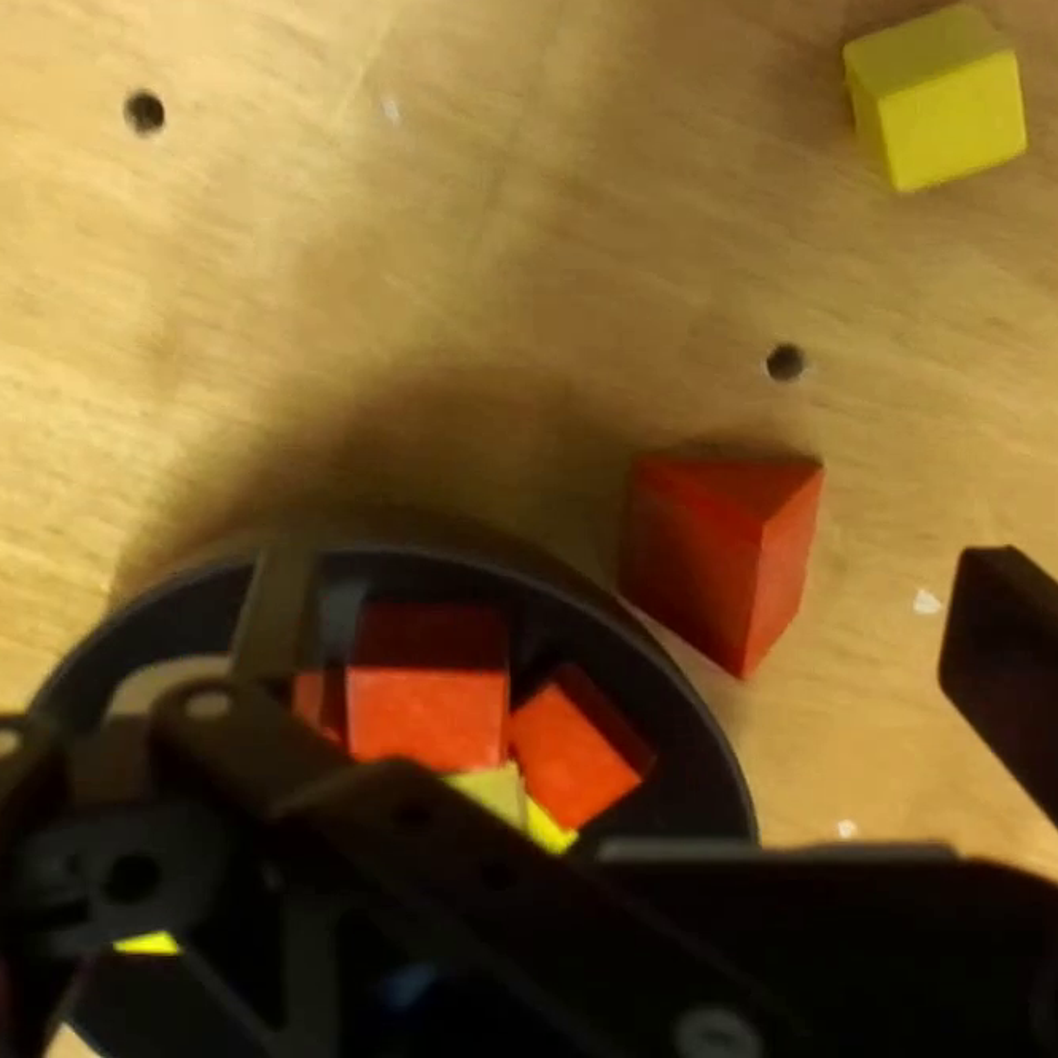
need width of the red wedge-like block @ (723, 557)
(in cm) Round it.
About 4 centimetres

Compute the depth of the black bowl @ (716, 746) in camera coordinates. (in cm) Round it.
About 26 centimetres

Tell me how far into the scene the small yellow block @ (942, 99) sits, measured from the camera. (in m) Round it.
About 0.24 metres

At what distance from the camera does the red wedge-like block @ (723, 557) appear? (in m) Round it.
About 0.26 metres

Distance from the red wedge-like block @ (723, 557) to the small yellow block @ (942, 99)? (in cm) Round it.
About 10 centimetres

